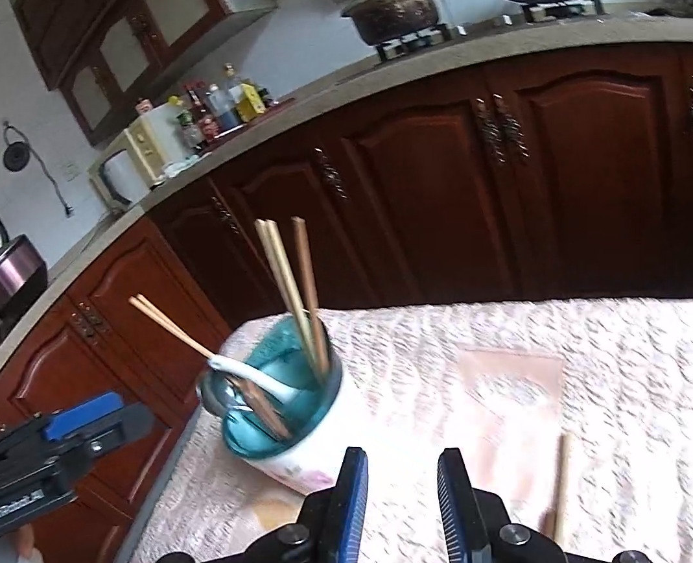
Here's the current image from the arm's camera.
The depth of the point at column 436, row 549 is 24.7 cm.
Measured from the camera, the point at column 173, row 299 is 139.3 cm away.
The distance between the camera and the point at column 89, row 458 comes out to 14.6 cm.
Measured from the camera, the closer of the point at column 71, row 477 and the point at column 624, row 113 is the point at column 71, row 477.
The range from the camera to the point at column 516, row 232 is 86.5 cm.
Relative to the camera, the point at column 314, row 102 sits at a depth of 84.6 cm.
